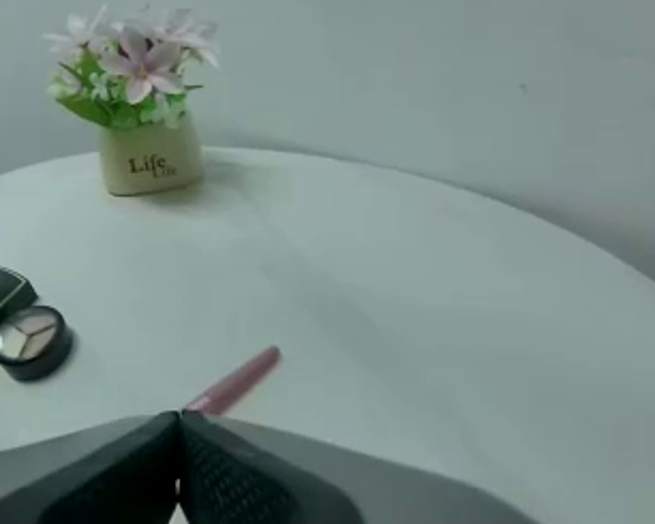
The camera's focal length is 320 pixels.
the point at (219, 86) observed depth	0.418m
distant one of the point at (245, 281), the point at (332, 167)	The point at (332, 167)
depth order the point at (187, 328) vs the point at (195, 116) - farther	The point at (195, 116)
